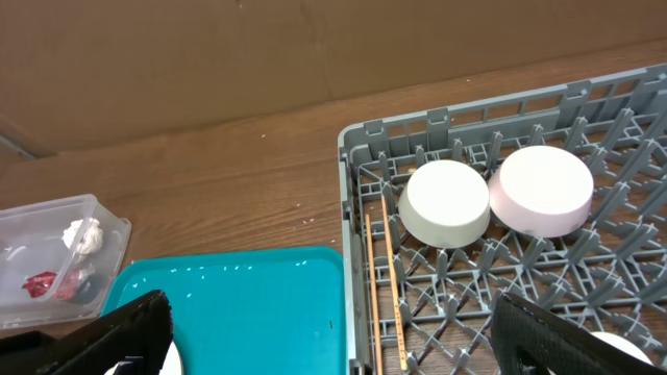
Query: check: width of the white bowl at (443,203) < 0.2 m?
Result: yep
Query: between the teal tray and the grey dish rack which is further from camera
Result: the teal tray
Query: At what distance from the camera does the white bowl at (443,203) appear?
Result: 0.411 m
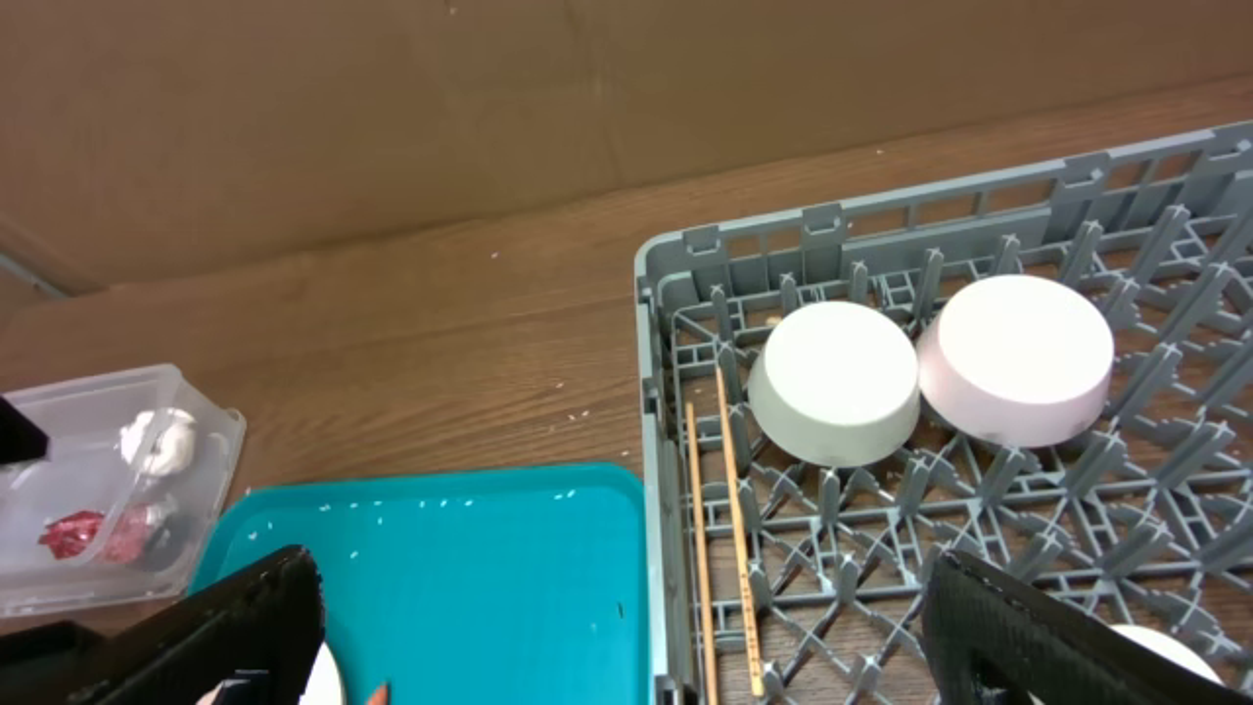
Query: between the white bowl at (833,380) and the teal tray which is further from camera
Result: the teal tray
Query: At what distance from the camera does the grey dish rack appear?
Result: 0.398 m
